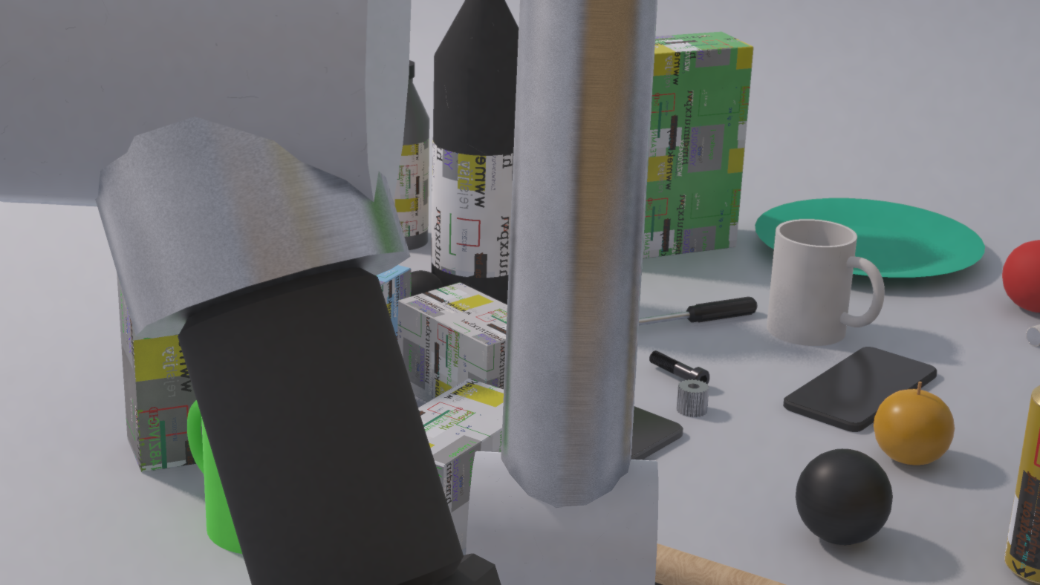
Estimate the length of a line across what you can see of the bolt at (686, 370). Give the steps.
Actual size: about 5.7 cm
Edges: (649, 357), (709, 379)
Size in the image = sqrt((709 - 649)^2 + (379 - 357)^2) = 64 px
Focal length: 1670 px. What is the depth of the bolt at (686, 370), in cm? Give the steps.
Distance = focal length * actual size / size in the image = 1670 * 5.7 / 64 = 148.7 cm
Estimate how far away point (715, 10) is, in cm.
272.6
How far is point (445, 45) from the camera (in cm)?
145.4
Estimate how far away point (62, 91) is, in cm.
38.1
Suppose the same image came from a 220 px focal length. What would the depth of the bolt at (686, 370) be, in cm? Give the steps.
Distance = focal length * actual size / size in the image = 220 * 5.7 / 64 = 19.6 cm
